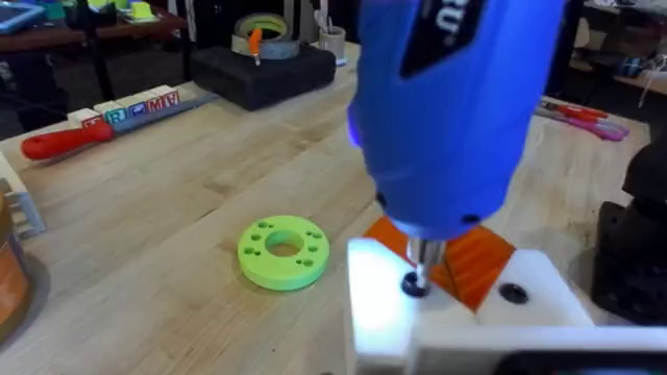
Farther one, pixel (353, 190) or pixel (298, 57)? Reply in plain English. Between pixel (298, 57) and pixel (353, 190), the one that lies farther from the camera is pixel (298, 57).
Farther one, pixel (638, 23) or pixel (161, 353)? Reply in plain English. Between pixel (161, 353) and pixel (638, 23), the one that lies farther from the camera is pixel (638, 23).
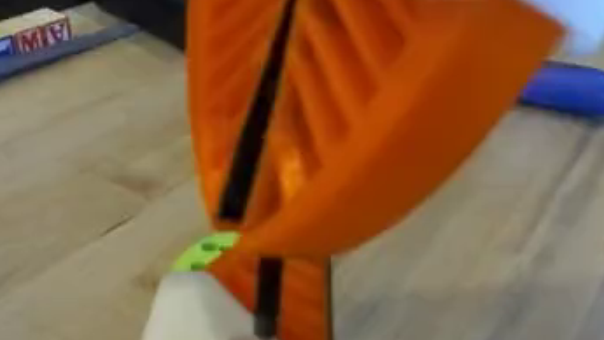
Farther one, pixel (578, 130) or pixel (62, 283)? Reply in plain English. Between pixel (62, 283) and pixel (578, 130), the one that lies farther from the camera is pixel (578, 130).
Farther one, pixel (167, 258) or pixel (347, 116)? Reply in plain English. Between pixel (347, 116) and pixel (167, 258), the one that lies farther from the camera is pixel (167, 258).
